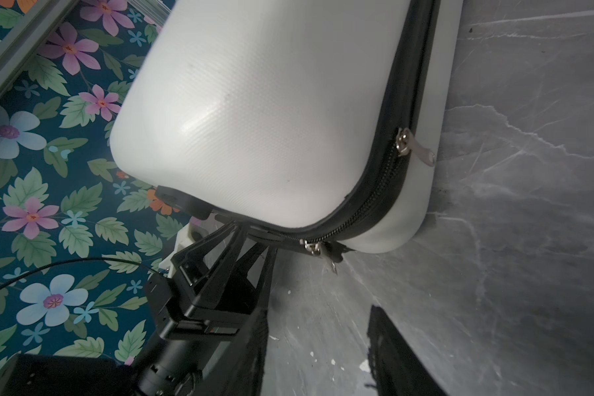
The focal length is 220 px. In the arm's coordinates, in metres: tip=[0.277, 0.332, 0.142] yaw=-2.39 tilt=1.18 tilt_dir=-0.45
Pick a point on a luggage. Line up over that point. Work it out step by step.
Luggage: at (282, 99)
Spot straight below the gripper: (422, 329)
Offset right in the image ≈ 0.030 m, ignoring height (the point only appears left of the landing spot because of the viewpoint)
Offset up in the image ≈ 0.060 m
Image right, in the arm's axes = (cos(yaw), sin(yaw)) = (cos(-2.39), sin(-2.39)) = (-0.731, -0.683)
Image up, in the arm's axes = (-sin(yaw), cos(yaw)) = (0.683, -0.731)
Move = offset right × image right + offset up × image up = 0.030 × (-0.731, -0.683) + 0.060 × (0.683, -0.731) = (0.019, -0.064) m
Target = tip + move = (0.277, 0.332) + (0.019, -0.064) = (0.296, 0.268) m
Length of the move = √(0.019² + (-0.064)²) = 0.067 m
Already lined up (within 0.02 m)? 0.067 ≥ 0.02, so no
